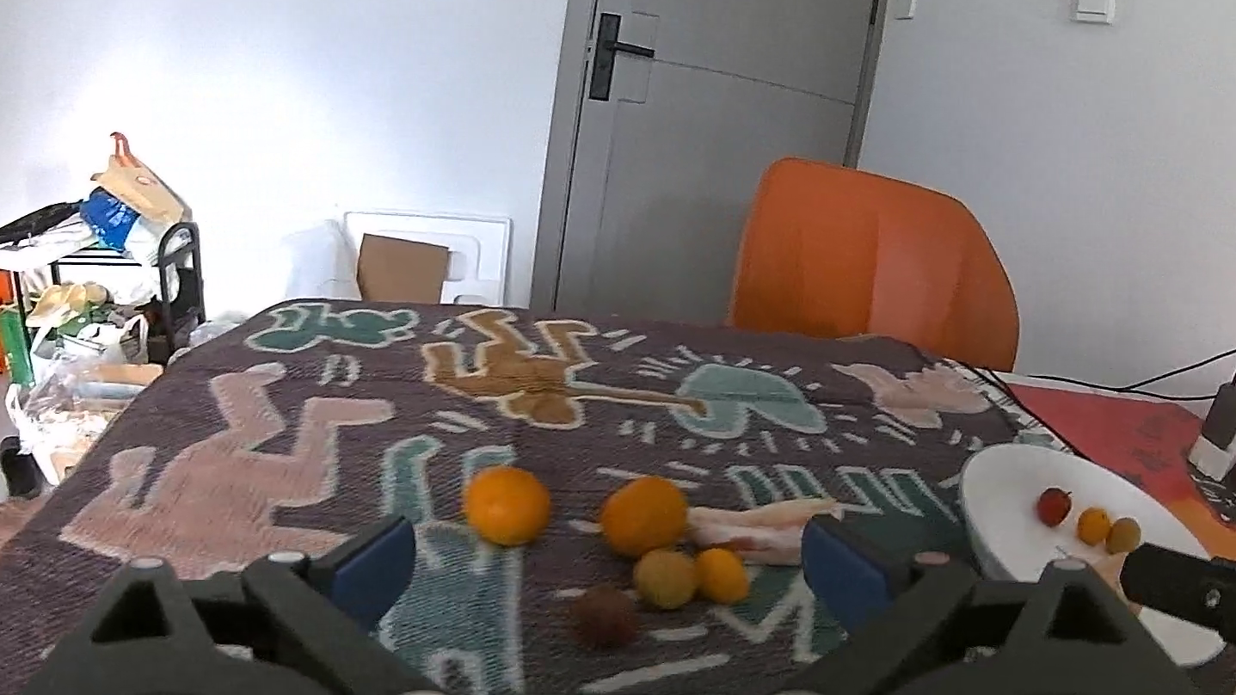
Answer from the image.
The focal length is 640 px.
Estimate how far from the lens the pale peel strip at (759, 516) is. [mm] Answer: Looks like 308 mm.
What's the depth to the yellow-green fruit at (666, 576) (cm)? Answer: 25.4 cm or so.
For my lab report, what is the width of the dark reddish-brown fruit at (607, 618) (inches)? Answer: Around 1.1 in, I'd say.
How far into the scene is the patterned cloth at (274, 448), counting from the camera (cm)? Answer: 31.4 cm from the camera.
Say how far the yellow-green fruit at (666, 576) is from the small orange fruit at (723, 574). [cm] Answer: I get 2.7 cm.
